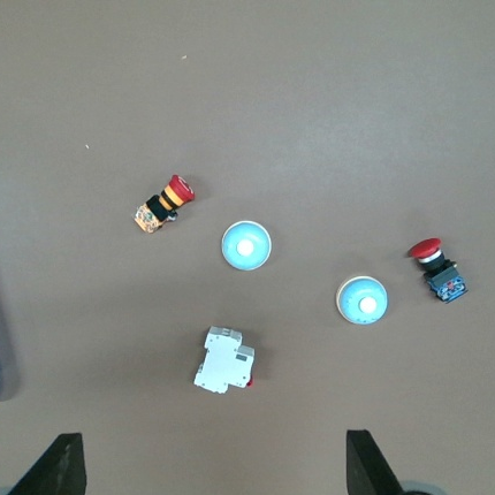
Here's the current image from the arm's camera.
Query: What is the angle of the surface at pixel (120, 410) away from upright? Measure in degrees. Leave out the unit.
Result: 90
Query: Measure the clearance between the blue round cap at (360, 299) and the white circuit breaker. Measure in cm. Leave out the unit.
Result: 12.2
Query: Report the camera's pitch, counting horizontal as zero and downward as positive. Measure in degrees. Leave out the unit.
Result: 84
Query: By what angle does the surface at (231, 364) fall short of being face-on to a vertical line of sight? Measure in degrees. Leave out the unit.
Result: 2
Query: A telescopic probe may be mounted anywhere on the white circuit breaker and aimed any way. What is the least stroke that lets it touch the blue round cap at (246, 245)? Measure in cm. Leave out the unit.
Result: 8.0
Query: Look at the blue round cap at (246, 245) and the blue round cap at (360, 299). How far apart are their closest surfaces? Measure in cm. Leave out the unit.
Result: 10.1
